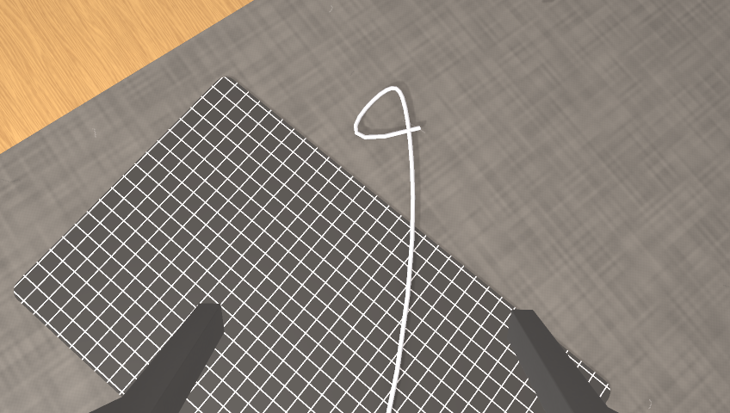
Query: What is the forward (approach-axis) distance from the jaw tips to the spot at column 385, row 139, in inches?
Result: ~7.1 inches
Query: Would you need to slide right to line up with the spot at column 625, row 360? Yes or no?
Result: yes
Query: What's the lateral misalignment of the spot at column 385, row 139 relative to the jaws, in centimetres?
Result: right 1.3 centimetres
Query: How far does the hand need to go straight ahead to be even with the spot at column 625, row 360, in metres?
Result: ~0.109 metres
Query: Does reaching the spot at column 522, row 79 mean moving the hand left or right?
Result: right
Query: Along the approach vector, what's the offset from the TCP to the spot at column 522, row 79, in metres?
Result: ~0.213 metres
